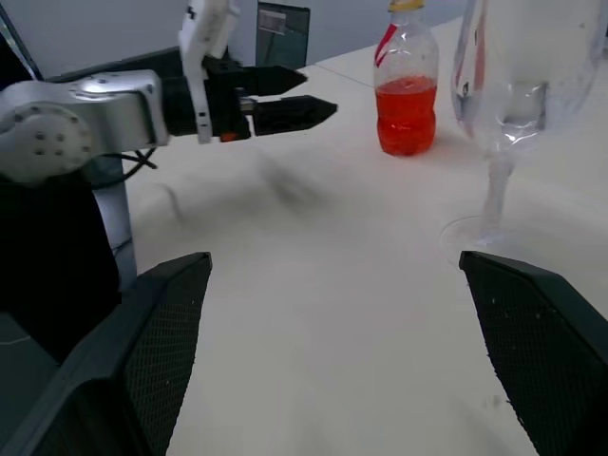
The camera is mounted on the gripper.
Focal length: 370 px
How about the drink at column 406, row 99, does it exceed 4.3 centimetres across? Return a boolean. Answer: True
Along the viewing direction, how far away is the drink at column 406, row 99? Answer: Around 356 millimetres.
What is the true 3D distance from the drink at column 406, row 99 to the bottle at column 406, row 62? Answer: Estimated: 33 millimetres.
